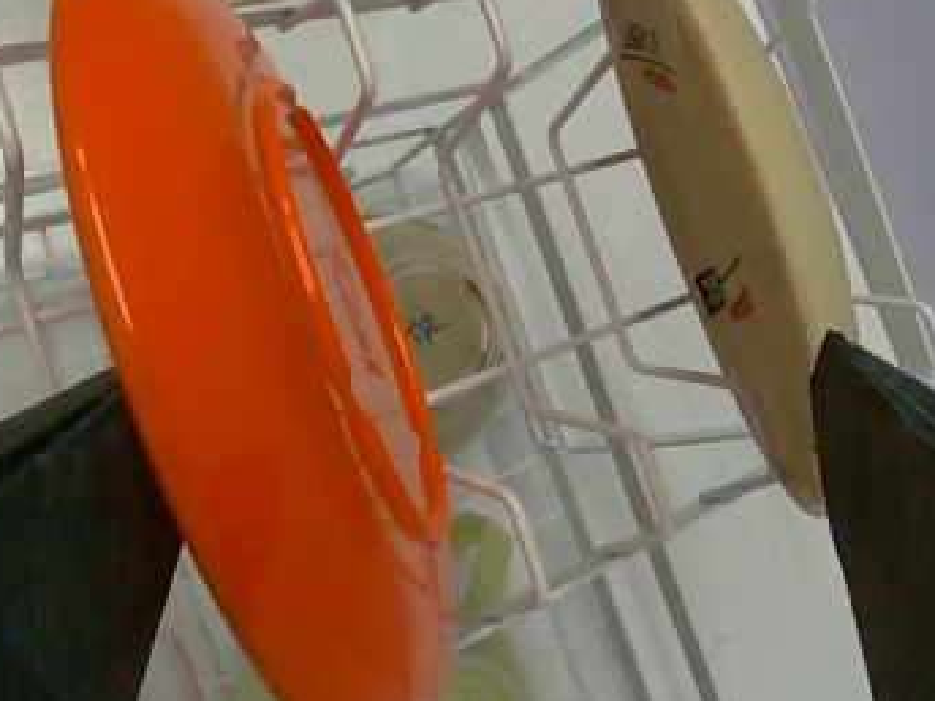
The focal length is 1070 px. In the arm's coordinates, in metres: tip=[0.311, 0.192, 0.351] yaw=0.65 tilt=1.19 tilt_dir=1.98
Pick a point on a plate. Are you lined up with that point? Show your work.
Plate: pixel (240, 376)
Going straight down, the gripper lands at: (396, 390)
Error right in the image ≈ -0.035 m
Error up in the image ≈ -0.003 m
Image right, in the arm's axes = (cos(yaw), sin(yaw)) = (cos(0.65), sin(0.65)) = (0.796, 0.605)
Image up, in the arm's axes = (-sin(yaw), cos(yaw)) = (-0.605, 0.796)
Move = error right × image right + error up × image up = -0.035 × (0.796, 0.605) + (-0.003) × (-0.605, 0.796) = (-0.026, -0.024) m
Goal = tip + move = (0.311, 0.192) + (-0.026, -0.024) = (0.285, 0.168) m
Length of the move = √((-0.026)² + (-0.024)²) = 0.035 m
Lined up (within 0.02 m)? 0.035 ≥ 0.02, so no
